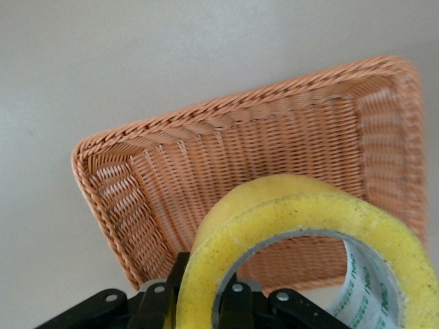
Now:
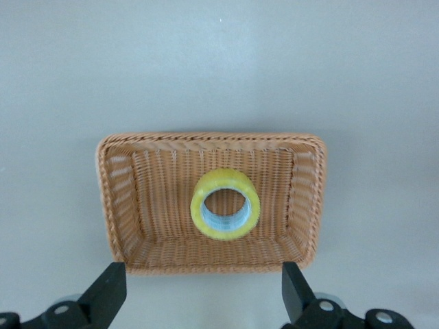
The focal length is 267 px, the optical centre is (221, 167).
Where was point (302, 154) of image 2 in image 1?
[373, 96]
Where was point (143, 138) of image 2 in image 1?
[124, 132]
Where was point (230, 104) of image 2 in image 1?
[240, 51]
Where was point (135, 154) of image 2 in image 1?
[133, 158]
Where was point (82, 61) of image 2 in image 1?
[30, 52]
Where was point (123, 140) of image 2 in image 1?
[99, 142]
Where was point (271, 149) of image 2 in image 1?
[319, 103]
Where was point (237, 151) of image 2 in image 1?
[268, 118]
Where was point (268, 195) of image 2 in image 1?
[329, 172]
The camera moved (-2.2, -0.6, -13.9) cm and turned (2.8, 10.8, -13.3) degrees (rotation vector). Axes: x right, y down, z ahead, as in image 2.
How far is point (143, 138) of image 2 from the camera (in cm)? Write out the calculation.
In image 1: (124, 132)
Lens distortion: small
Without the rotation = (124, 132) rotated by (-2.8, -10.8, 13.3) degrees = (74, 113)
Shift in x = 74 - 143 = -69 px
Pixels from centre = 74 - 221 = -147 px
Depth = (focal length * move right - pixels from centre * move ahead) / shift = (267 * (-2.2) - (-147) * (-13.9)) / (-69) = (-587.4 - 2043.3) / (-69) = -2630.7 / (-69) = 38.1 cm
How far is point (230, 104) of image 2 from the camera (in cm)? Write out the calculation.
In image 1: (240, 51)
Lens distortion: small
Without the rotation = (240, 51) rotated by (-2.8, -10.8, 13.3) degrees = (214, 68)
Shift in y = 68 - 104 = -36 px
Pixels from centre = 68 - 167 = -99 px
Depth = (focal length * move down - pixels from centre * move ahead) / shift = (267 * (-0.6) - (-99) * (-13.9)) / (-36) = (-160.2 - 1376.1) / (-36) = -1536.3 / (-36) = 42.7 cm
